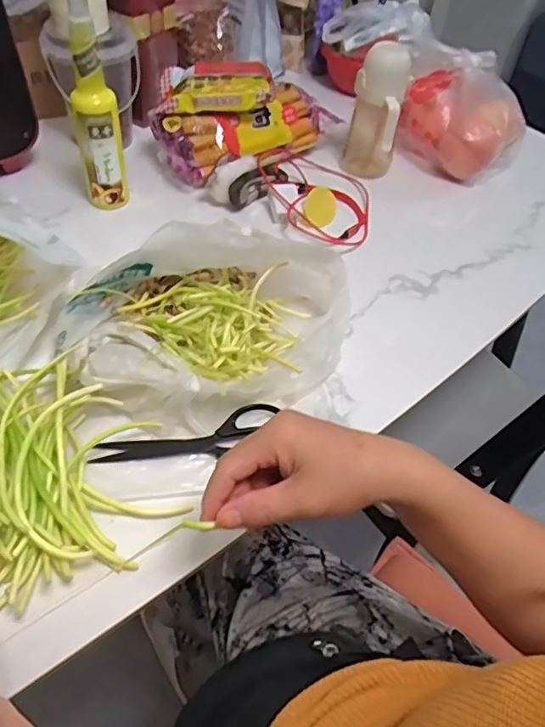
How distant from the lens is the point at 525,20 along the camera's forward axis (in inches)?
80.71

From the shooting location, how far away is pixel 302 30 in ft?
3.323

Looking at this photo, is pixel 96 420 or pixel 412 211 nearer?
pixel 96 420

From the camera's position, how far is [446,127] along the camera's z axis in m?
0.787

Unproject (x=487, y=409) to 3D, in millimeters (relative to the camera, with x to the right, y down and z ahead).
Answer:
(387, 83, 967)

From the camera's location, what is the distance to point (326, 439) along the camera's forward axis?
32.4 cm

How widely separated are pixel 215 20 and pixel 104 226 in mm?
422

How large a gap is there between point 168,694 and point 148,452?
74.1 centimetres

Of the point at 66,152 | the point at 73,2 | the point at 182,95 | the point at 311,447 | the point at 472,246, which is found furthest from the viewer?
the point at 472,246

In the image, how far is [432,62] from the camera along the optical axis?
2.739 feet

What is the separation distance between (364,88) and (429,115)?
125 mm

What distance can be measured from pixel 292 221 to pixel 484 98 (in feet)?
1.207

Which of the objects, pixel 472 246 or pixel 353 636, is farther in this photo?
pixel 472 246

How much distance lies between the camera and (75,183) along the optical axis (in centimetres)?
76.9

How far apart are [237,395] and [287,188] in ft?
1.171

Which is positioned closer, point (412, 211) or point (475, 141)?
point (475, 141)

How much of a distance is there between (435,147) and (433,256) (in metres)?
0.190

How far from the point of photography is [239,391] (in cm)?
48.9

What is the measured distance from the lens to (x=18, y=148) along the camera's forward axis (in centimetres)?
71.0

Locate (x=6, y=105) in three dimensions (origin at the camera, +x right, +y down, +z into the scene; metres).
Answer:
(-0.335, -0.324, 0.677)

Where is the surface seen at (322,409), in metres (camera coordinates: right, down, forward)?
(0.047, 0.044, 0.510)

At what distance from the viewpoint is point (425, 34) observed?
858mm

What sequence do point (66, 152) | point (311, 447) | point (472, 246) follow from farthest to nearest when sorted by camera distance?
1. point (472, 246)
2. point (66, 152)
3. point (311, 447)
